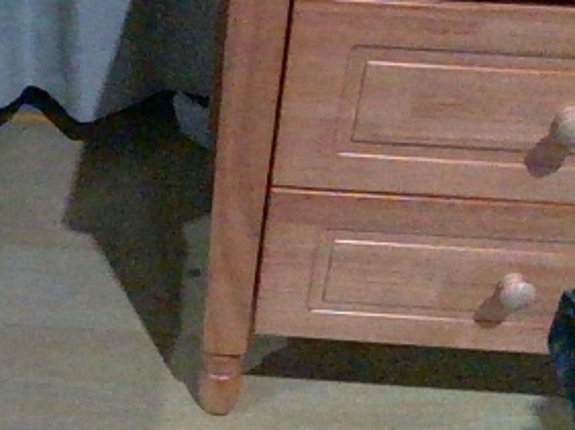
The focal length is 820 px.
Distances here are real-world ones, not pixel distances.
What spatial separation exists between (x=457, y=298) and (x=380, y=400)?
0.495 feet

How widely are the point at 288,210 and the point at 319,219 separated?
0.89 inches

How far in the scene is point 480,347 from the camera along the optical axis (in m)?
0.677

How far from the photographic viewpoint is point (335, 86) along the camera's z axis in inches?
20.53

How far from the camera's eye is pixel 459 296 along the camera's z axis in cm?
64.2

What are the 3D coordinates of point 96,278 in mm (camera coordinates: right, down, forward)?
(-197, 66, 832)

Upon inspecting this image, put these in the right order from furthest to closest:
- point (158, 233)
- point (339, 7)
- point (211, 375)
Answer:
point (158, 233) > point (211, 375) > point (339, 7)

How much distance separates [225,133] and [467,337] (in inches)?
10.63

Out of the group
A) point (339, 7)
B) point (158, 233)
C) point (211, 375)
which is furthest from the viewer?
point (158, 233)

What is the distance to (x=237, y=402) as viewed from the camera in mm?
722

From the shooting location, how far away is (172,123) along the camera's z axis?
1.097 metres

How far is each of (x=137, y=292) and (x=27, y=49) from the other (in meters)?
0.388

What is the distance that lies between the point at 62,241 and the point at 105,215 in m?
0.066

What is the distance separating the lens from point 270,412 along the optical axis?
0.719 m

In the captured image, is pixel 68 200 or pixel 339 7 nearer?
pixel 339 7

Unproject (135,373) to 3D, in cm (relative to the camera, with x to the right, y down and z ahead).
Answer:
(-13.7, 14.3, 73.6)

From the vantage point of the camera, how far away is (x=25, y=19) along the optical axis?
3.188ft

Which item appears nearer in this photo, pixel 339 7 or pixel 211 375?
pixel 339 7

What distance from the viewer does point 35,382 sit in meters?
0.711

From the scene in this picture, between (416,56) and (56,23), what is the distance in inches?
23.77

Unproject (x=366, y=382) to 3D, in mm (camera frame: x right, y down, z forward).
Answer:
(67, 147, 761)

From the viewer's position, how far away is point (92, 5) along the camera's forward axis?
2.996ft
